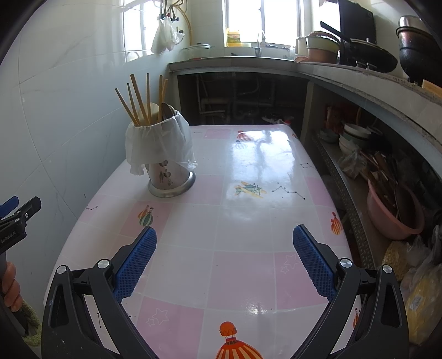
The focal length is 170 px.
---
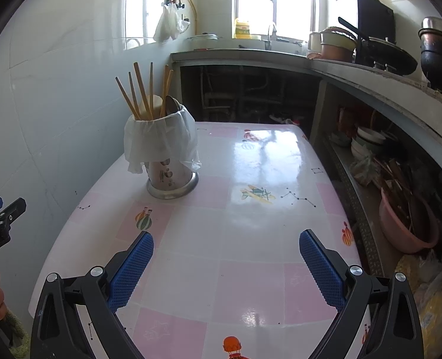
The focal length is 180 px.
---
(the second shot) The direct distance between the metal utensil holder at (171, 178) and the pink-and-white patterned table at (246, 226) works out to 7 in.
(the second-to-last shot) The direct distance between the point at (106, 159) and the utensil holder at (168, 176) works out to 21 in.
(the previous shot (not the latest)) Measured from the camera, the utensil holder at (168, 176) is 13 in away.
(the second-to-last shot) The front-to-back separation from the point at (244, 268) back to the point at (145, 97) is 25 in.
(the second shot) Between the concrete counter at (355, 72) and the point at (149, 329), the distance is 30 in.
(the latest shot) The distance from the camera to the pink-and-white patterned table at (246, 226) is 12 in.
